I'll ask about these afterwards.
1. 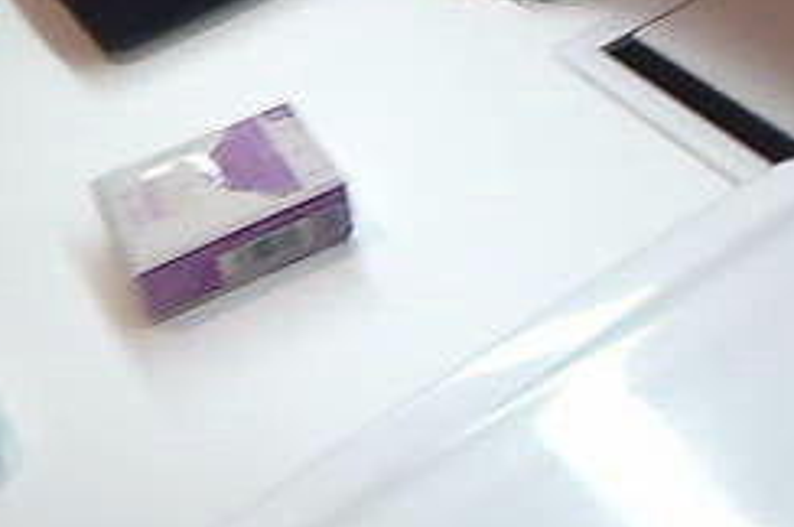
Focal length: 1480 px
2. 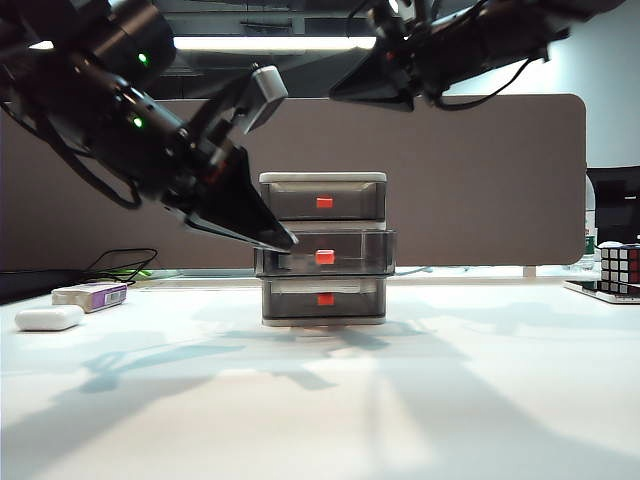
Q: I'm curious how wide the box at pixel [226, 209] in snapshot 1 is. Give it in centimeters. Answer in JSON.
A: {"value_cm": 7.5}
